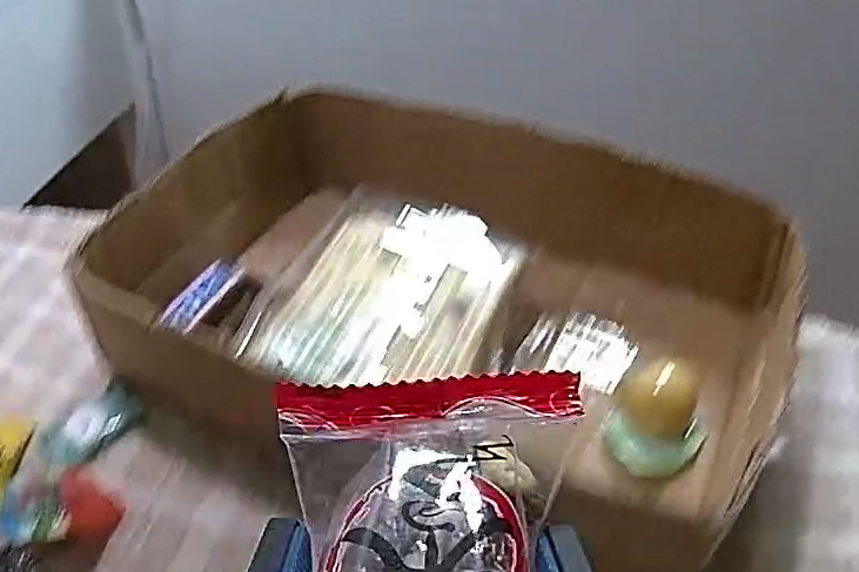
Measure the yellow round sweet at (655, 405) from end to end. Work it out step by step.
True size ≈ 3.0 cm
Edge pixels: (650, 438), (663, 358)
Size in the image = √((663 - 650)² + (438 - 358)²) = 81 px
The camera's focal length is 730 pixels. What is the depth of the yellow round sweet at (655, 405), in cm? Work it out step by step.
Distance = focal length × true size / size in the image = 730 × 3.0 / 81 = 27.0 cm
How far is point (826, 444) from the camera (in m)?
0.260
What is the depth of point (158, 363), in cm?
25.9
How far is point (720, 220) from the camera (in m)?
0.289
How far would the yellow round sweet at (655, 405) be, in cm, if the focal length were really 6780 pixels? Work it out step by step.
Distance = focal length × true size / size in the image = 6780 × 3.0 / 81 = 251.1 cm
